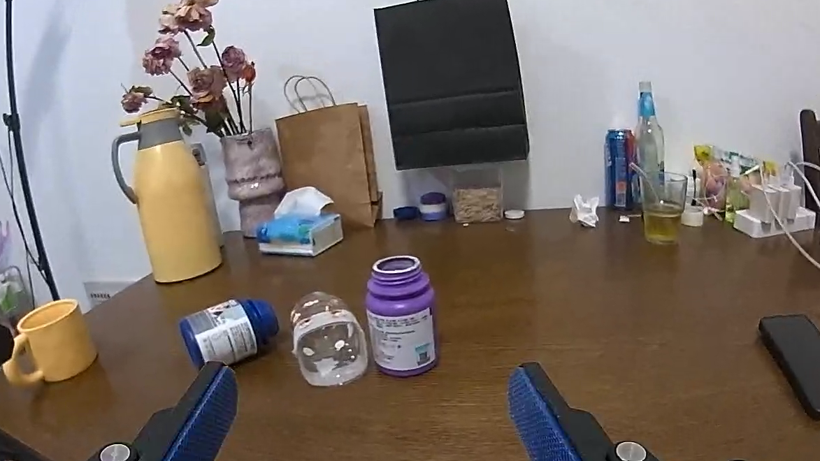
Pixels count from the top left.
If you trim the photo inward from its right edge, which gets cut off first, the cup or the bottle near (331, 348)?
the bottle
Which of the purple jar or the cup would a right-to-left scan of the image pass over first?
the purple jar
